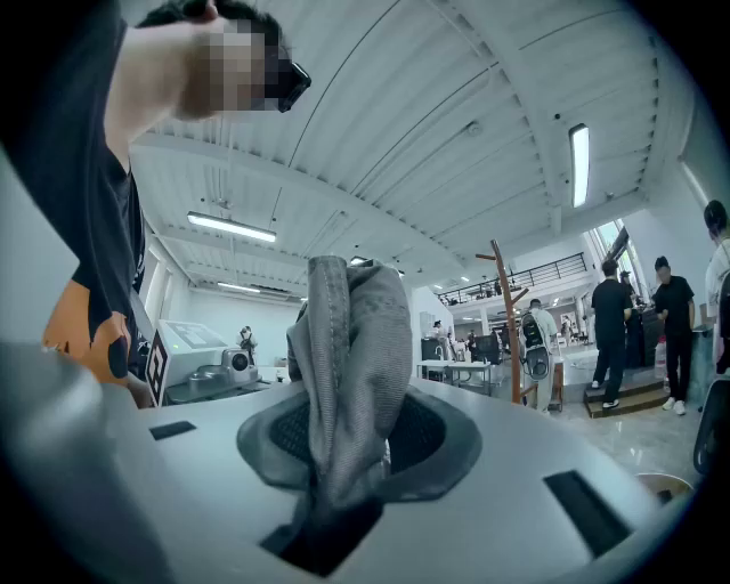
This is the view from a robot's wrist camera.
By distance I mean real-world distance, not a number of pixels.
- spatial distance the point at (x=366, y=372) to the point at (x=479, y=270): 14.2 ft
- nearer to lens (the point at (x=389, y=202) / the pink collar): no pink collar visible
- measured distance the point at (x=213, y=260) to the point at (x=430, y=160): 15.3 ft
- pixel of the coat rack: (x=511, y=333)
